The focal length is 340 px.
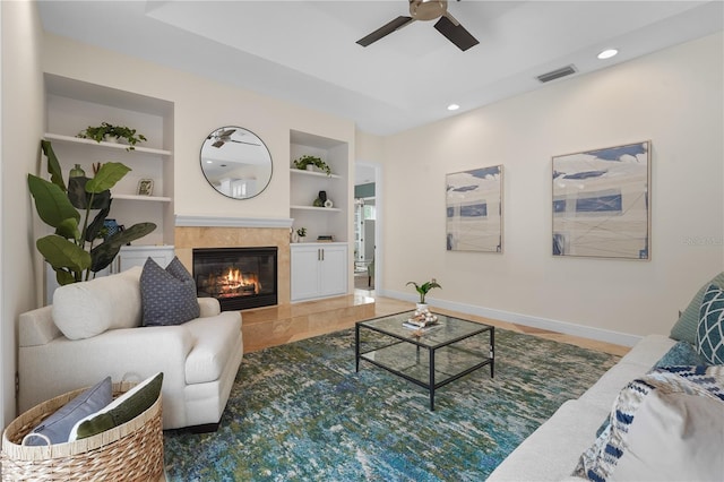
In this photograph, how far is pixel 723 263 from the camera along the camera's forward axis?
290cm

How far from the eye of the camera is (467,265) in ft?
15.5

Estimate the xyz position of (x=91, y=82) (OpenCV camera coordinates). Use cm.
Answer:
(-241, -141, 304)

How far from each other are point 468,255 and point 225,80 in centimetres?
369

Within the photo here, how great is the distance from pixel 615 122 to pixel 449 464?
3.61 m

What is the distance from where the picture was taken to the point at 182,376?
1.80m

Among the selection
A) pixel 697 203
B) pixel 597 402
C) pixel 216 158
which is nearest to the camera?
pixel 597 402

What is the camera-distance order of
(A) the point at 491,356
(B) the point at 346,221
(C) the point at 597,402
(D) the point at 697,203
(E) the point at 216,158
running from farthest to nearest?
(B) the point at 346,221 → (E) the point at 216,158 → (D) the point at 697,203 → (A) the point at 491,356 → (C) the point at 597,402

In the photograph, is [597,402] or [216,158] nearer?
[597,402]

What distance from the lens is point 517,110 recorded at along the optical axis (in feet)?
13.8

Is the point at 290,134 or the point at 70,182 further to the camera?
the point at 290,134

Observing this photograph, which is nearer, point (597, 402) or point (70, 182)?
point (597, 402)

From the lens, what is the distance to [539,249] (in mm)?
4027

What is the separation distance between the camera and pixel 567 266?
380 cm

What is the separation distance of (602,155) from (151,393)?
424 centimetres

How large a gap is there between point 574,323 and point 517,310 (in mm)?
621

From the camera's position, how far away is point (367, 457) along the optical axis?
1681 millimetres

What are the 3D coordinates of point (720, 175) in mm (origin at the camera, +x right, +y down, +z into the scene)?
(3049, -554, 2914)

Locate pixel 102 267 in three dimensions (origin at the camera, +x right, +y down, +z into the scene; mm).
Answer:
(-2048, 210, 2699)

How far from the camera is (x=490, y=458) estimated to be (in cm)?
167

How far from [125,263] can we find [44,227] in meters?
0.75

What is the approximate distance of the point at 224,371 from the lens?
79.7 inches

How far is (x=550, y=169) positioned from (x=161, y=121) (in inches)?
176
